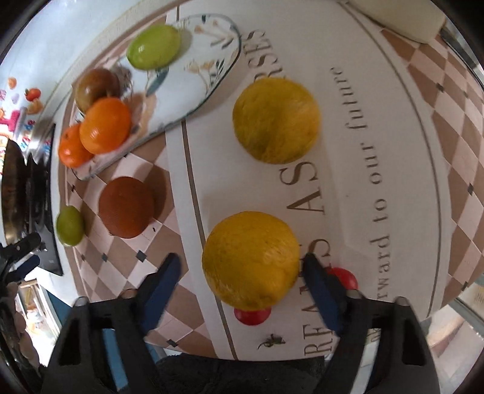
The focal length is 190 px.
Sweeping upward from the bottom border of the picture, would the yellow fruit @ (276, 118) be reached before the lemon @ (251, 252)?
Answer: no
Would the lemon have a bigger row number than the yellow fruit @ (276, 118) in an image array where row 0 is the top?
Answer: yes
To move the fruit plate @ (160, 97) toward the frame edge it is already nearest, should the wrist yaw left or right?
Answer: right
